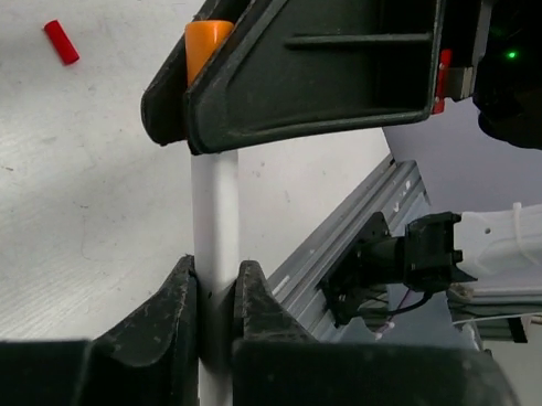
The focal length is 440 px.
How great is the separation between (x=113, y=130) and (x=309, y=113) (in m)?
0.268

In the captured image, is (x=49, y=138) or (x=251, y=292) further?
(x=49, y=138)

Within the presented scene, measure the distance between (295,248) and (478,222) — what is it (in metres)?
0.202

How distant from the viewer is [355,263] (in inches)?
23.12

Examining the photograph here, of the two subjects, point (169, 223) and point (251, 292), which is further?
point (169, 223)

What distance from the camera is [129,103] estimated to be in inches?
14.34

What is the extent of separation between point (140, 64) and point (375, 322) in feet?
1.489

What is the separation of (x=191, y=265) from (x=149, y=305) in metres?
0.036

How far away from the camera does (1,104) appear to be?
0.925 feet

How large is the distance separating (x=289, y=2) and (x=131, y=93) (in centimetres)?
29.2

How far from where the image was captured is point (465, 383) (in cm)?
3.3

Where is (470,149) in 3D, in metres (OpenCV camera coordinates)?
(0.339, -0.090, 0.765)

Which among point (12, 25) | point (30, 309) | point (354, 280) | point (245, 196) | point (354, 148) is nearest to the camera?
point (30, 309)

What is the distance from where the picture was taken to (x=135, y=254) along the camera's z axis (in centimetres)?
34.1

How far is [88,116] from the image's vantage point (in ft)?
1.088

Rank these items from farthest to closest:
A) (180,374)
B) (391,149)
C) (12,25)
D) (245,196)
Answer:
(391,149) > (245,196) > (12,25) > (180,374)

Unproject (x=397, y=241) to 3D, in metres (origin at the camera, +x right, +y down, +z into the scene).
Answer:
(0.161, 0.049, 0.565)

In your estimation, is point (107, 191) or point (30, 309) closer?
point (30, 309)

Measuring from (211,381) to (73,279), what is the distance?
0.216 m

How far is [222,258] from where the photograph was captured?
0.382 feet

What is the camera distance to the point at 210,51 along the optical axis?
0.100 metres

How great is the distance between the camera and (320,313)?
20.68 inches

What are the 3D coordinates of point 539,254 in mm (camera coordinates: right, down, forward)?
(268, 52, 450)
